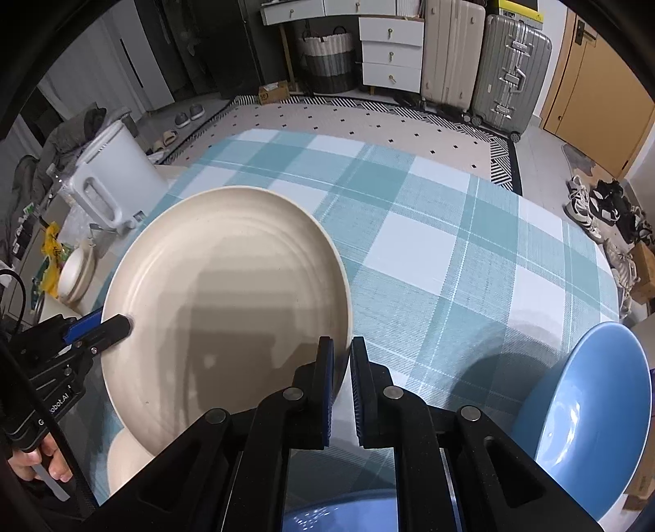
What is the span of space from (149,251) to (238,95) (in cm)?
225.0

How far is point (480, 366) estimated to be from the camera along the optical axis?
0.643ft

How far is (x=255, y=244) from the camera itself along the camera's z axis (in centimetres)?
17.6

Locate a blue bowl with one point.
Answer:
(593,413)

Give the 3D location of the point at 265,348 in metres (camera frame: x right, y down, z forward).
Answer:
(-0.049, 0.045, 0.156)

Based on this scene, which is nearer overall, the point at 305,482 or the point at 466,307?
the point at 305,482

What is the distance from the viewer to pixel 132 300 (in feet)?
0.51

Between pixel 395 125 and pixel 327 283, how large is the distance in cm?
139.7

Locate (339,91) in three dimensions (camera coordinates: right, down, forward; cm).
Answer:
(0.1, -135.7, 141.5)

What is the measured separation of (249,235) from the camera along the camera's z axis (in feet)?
0.58

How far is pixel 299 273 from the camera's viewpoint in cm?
16.8

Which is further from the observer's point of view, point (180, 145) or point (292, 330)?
point (180, 145)

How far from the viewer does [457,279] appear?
23.1 cm

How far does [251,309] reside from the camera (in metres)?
0.17

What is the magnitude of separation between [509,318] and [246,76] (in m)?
2.22

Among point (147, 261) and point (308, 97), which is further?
point (308, 97)

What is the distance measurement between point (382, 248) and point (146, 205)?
1.622ft

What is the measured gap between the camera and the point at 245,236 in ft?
0.58
